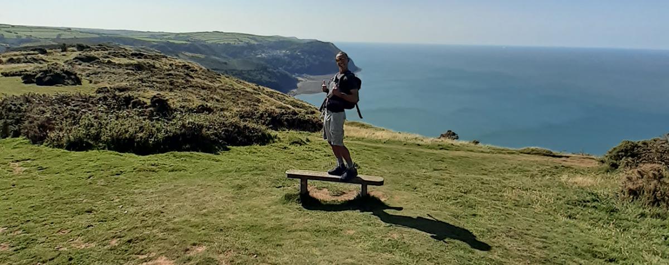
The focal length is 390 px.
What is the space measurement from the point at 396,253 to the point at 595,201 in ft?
17.5

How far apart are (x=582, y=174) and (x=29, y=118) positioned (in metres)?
16.7

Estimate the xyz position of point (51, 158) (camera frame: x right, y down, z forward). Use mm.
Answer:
(-6698, 606, 9164)

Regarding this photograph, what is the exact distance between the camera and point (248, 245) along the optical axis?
5043mm

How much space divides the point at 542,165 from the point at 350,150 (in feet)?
21.1

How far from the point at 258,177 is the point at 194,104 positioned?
1608 cm

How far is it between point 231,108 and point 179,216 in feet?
64.4

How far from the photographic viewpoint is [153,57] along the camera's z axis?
176 ft

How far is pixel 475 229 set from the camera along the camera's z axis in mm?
5906

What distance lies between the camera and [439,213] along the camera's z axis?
21.5ft

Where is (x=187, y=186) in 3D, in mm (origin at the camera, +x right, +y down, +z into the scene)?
(-2897, 1066, 7648)

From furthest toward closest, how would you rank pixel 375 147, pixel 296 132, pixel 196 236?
1. pixel 296 132
2. pixel 375 147
3. pixel 196 236

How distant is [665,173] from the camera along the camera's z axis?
841 centimetres

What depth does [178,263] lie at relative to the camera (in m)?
4.59

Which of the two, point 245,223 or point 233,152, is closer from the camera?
point 245,223

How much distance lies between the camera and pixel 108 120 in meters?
11.8

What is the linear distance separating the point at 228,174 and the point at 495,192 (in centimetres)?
585

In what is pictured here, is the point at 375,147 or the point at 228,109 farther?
the point at 228,109

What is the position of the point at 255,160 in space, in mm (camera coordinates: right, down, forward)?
(-2158, 763, 10609)

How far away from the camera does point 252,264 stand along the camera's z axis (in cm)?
457

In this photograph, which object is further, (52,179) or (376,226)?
(52,179)

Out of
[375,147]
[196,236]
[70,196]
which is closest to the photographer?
[196,236]

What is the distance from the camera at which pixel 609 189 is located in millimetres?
8766
